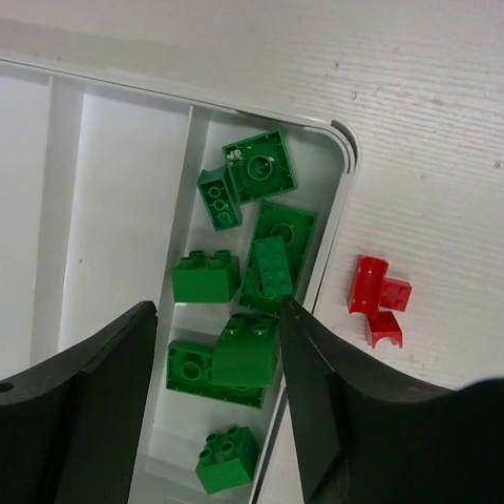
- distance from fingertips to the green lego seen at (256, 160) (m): 0.10
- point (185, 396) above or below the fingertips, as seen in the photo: below
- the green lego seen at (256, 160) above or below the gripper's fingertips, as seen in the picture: above
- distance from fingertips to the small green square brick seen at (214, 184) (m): 0.10
